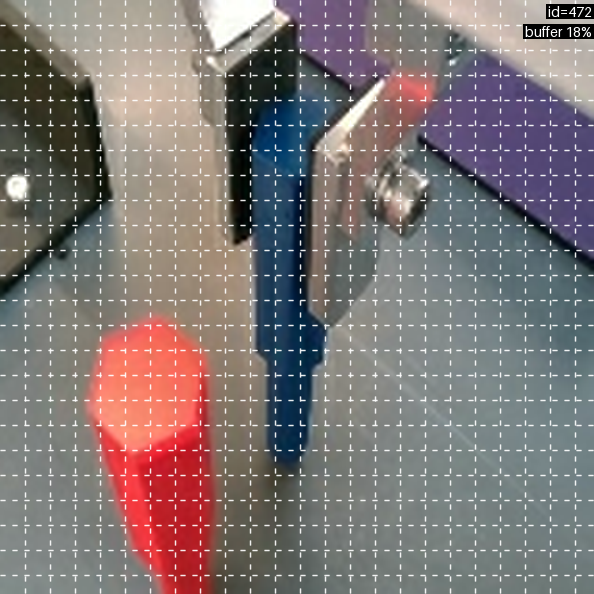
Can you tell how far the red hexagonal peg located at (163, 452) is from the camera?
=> The red hexagonal peg located at (163, 452) lies at roughly 104 mm from the camera.
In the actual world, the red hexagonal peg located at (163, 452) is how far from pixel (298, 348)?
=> From the red hexagonal peg located at (163, 452) to pixel (298, 348) it is 68 mm.
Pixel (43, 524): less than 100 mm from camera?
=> Nope
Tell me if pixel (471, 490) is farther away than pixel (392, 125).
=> Yep
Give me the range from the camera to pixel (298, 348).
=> The distance from the camera to pixel (298, 348) is 166 mm.
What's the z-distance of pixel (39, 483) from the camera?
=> The depth of pixel (39, 483) is 199 mm.
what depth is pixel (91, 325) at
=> The image puts pixel (91, 325) at a depth of 232 mm.
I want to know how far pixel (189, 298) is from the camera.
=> The z-distance from the camera to pixel (189, 298) is 242 mm.
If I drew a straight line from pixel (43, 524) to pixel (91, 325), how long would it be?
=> Measured point to point, pixel (43, 524) and pixel (91, 325) are 64 mm apart.
